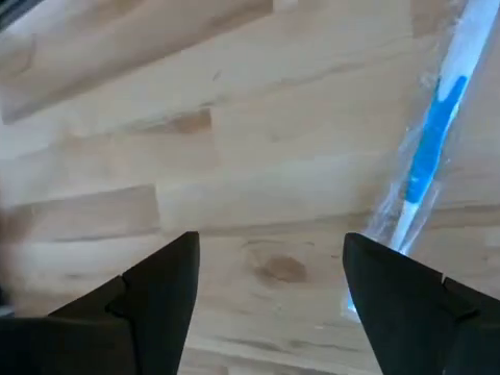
To line up with the blue brush located at x=431, y=146, the gripper must shift right.
The estimated depth of the blue brush located at x=431, y=146 from the camera is 16.0 centimetres.
To point straight at the blue brush located at x=431, y=146, the robot's hand shifts in its camera picture up.
